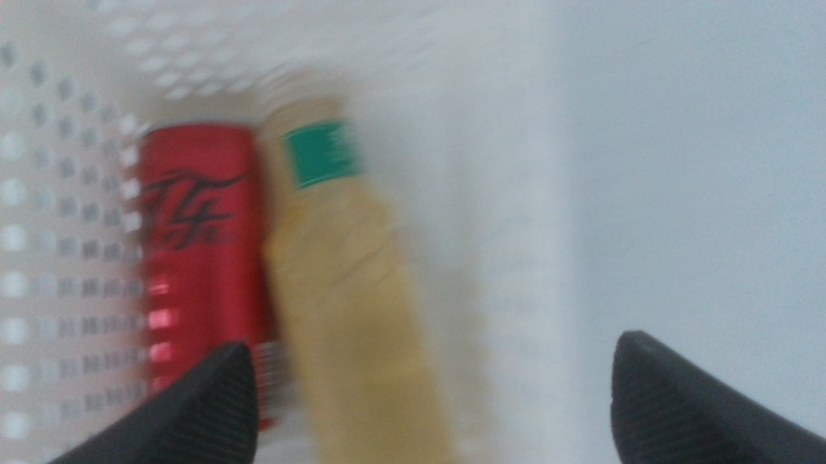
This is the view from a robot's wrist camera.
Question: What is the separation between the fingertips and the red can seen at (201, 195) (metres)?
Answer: I'd put it at 0.175 metres.

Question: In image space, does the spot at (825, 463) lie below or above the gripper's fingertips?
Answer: In the picture, the spot at (825, 463) is below the gripper's fingertips.

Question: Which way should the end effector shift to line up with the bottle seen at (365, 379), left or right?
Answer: Hmm, left.

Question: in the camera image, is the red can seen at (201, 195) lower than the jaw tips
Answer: No.

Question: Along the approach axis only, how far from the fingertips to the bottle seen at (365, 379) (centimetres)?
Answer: Looks like 9.7 centimetres.

